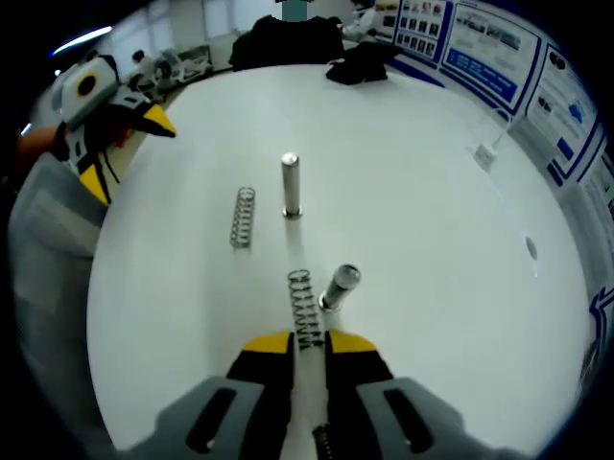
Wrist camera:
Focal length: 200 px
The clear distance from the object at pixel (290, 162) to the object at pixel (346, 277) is 6 centimeters.
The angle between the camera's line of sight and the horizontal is 59 degrees.
